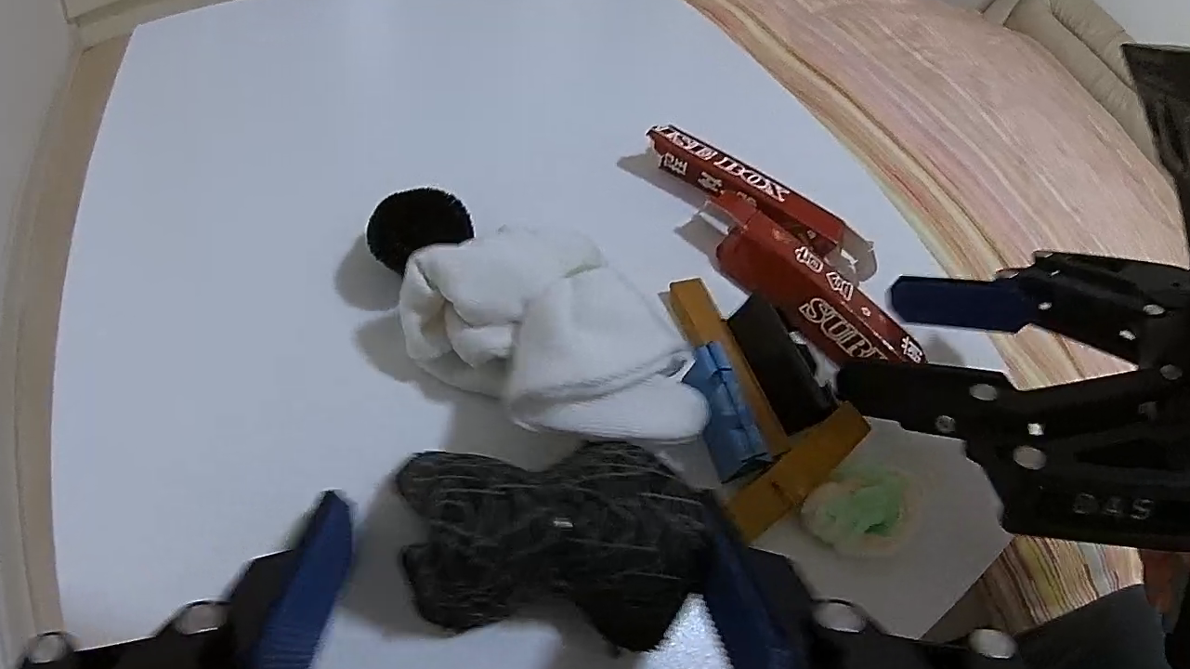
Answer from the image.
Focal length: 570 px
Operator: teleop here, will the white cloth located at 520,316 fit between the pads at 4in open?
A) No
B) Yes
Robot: B
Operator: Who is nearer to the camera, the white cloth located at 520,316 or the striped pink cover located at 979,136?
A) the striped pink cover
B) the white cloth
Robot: B
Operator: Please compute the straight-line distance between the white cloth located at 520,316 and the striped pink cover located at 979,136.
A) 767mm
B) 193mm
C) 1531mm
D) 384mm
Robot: A
